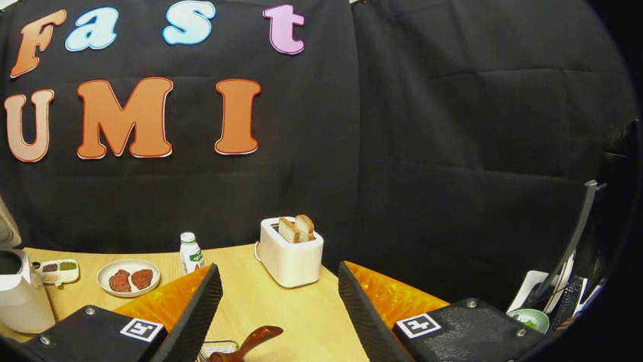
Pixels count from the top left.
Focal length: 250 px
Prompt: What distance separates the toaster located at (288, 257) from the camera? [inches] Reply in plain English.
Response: I'd say 21.2 in.

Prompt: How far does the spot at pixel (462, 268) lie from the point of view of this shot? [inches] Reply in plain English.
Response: Close to 27.5 in.

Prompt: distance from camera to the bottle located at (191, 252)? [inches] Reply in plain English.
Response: The camera is 19.2 in from the bottle located at (191, 252).

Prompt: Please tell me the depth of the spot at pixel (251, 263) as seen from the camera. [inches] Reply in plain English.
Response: Maybe 27.2 in.

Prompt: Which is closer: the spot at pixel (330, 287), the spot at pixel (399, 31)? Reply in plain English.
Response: The spot at pixel (330, 287) is nearer the lens.

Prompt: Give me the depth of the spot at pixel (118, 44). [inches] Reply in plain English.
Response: I'd say 19.3 in.

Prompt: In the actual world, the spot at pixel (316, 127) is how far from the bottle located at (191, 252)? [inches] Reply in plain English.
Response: Somewhere around 28.7 in.

